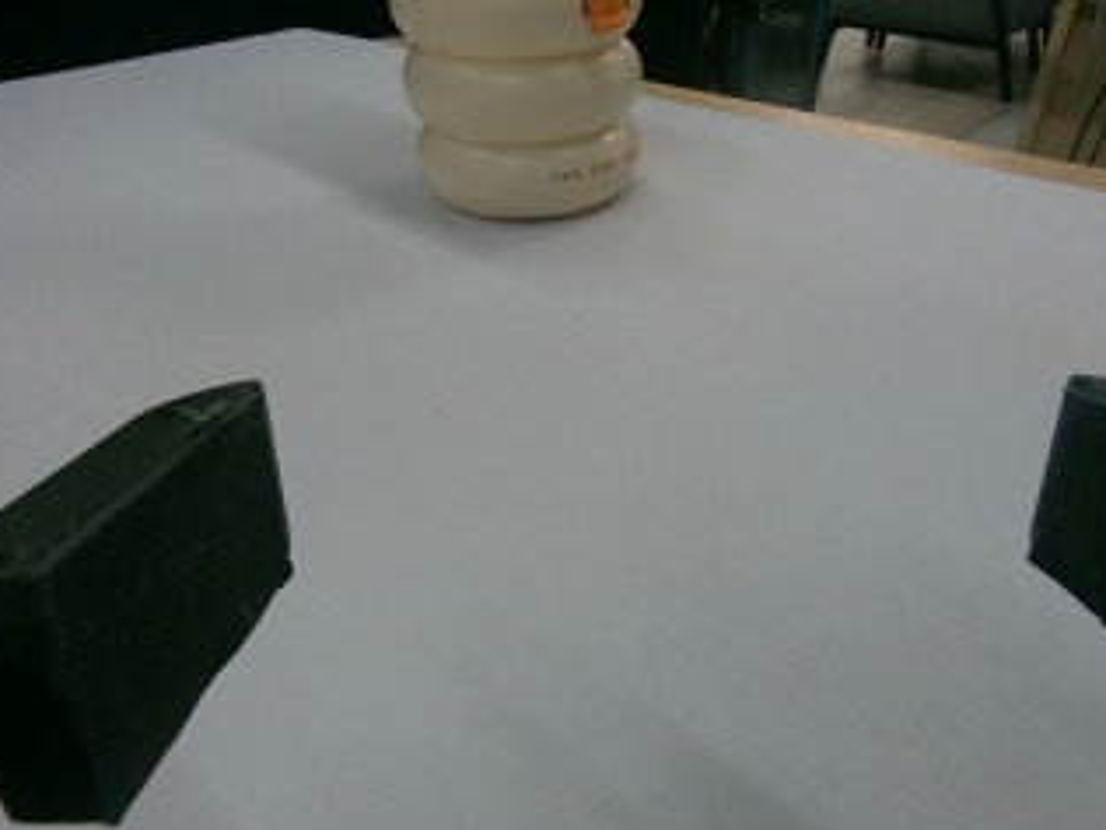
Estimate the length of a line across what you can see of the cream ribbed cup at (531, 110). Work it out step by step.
Actual span ≈ 8.9 cm
Endpoints: (414, 110), (628, 110)
Span in the image = 628 - 414 = 214 px
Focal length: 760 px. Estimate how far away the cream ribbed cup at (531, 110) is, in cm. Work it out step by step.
Depth = focal length · actual span / span in the image = 760 · 8.9 / 214 = 31.6 cm
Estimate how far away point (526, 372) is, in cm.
24.1
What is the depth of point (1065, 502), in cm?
8.6
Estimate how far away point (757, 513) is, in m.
0.19
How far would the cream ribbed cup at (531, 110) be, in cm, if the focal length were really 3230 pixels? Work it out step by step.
Depth = focal length · actual span / span in the image = 3230 · 8.9 / 214 = 134.3 cm
